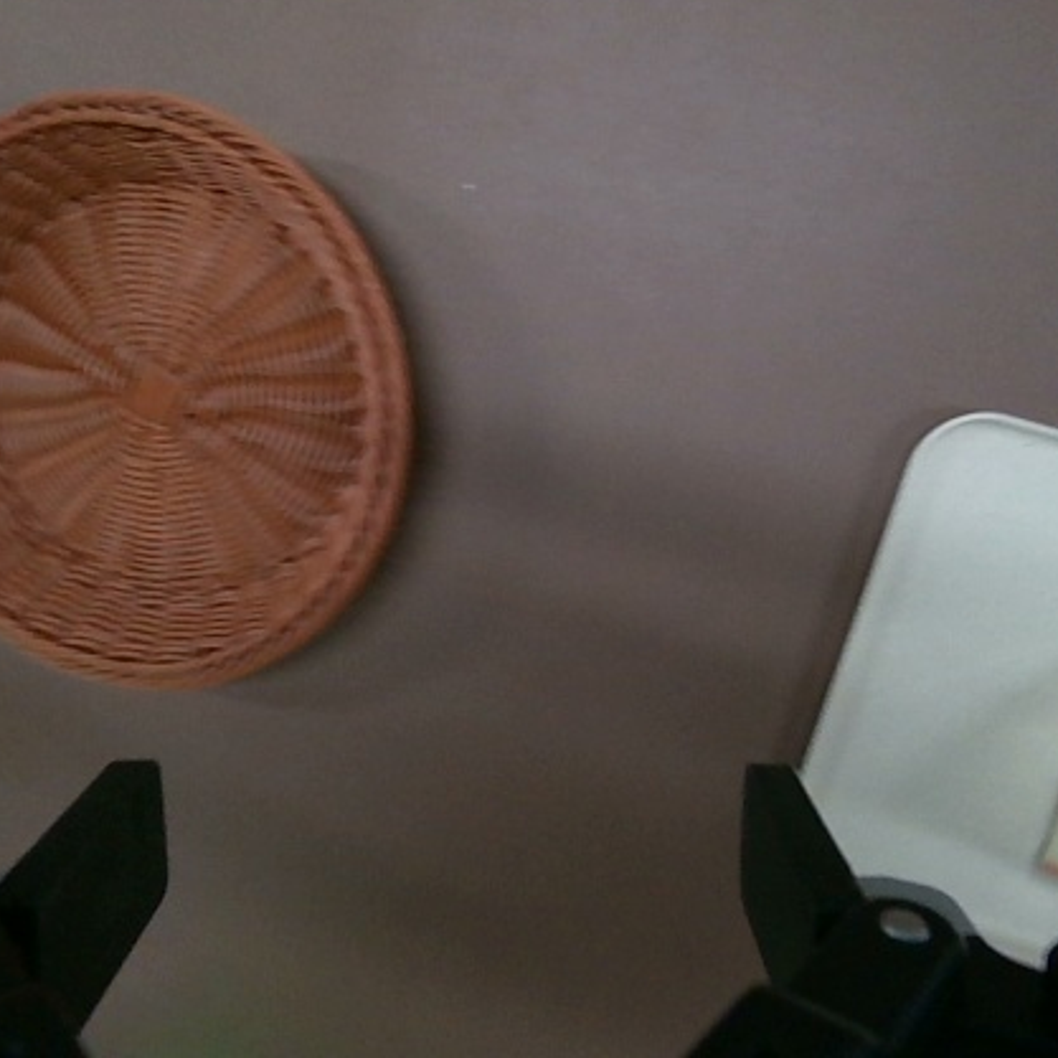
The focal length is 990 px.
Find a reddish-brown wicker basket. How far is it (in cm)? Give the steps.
Position in the image: (135, 386)
Edge pixels: (139, 100), (139, 683)
Apparent span = 683 - 100 = 583 px
Actual span ≈ 28.4 cm
Distance = focal length × actual span / apparent span = 990 × 28.4 / 583 = 48.2 cm
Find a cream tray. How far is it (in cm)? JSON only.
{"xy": [985, 627], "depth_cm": 48.2}
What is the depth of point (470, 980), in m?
0.562
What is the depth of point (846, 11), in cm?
45.0
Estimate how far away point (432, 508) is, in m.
0.519
